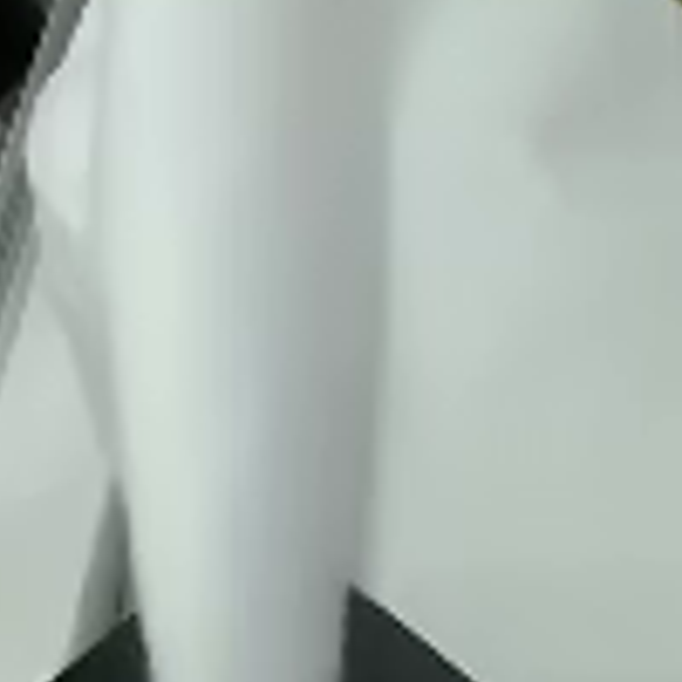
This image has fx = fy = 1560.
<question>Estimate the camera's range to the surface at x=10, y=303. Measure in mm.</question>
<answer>607 mm</answer>
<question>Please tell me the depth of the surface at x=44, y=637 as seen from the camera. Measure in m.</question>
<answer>0.476 m</answer>
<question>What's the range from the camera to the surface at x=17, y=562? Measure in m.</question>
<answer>0.505 m</answer>
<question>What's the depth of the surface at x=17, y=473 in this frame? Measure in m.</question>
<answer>0.536 m</answer>
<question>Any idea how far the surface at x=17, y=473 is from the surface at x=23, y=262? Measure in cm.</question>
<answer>11.5 cm</answer>
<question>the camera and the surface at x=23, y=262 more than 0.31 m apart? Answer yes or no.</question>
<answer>yes</answer>
